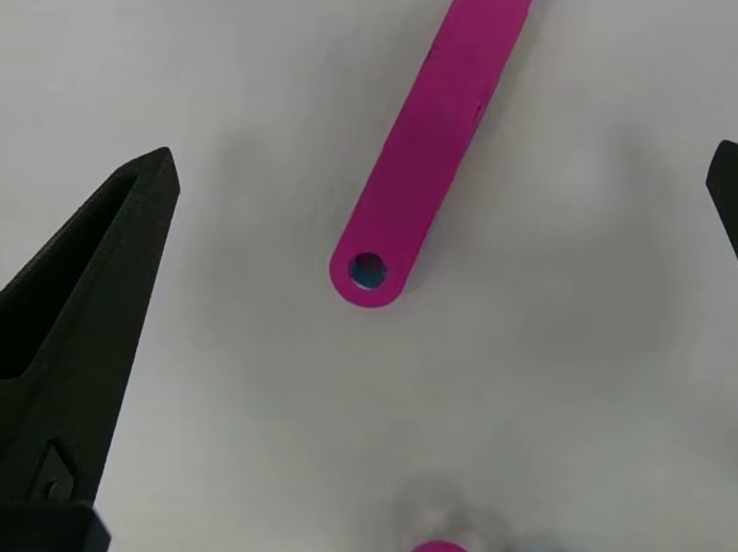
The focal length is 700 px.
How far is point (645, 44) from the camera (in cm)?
19.9
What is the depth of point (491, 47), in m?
0.18
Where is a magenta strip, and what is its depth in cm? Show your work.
Pixel: (453, 87)
Edges: (417, 75), (487, 107)
Span in the image = √((487 − 417)² + (107 − 75)²) = 77 px
Physical span ≈ 2.0 cm
Depth = focal length × physical span ÷ span in the image = 700 × 2.0 ÷ 77 = 18.2 cm
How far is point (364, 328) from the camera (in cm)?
18.2
